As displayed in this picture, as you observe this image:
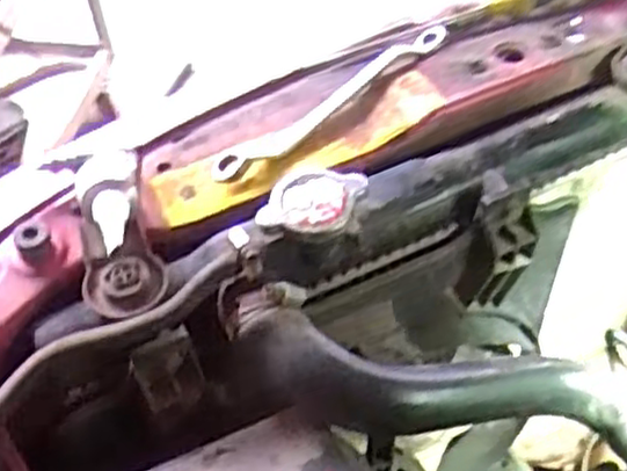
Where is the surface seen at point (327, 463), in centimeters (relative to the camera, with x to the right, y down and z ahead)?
(0.7, 11.5, 43.2)

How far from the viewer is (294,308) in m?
0.445

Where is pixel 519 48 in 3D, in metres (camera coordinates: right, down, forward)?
(0.135, -0.122, 0.562)

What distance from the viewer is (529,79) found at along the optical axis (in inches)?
21.25

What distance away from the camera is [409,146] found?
0.521 meters

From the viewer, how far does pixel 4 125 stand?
144.7cm

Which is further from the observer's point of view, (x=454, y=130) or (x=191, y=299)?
(x=454, y=130)

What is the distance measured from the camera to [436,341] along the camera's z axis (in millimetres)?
507

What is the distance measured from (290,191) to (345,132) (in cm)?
8.7

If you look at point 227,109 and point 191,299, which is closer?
point 191,299

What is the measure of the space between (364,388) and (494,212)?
0.139 m

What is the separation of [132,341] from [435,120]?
224 mm

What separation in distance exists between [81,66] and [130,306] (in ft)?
4.631

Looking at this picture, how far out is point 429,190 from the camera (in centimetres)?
50.6

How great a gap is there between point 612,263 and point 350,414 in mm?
340

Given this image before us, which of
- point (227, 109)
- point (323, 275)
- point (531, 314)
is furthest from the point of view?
point (531, 314)

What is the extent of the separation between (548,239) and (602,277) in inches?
6.48

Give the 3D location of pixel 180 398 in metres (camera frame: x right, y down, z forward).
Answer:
(-0.072, 0.088, 0.461)

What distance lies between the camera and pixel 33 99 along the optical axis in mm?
1784

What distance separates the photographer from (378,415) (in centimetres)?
44.4

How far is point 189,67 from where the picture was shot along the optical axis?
7.090 feet

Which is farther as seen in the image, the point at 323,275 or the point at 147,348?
the point at 323,275

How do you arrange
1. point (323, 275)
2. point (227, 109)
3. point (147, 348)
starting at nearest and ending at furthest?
point (147, 348), point (323, 275), point (227, 109)
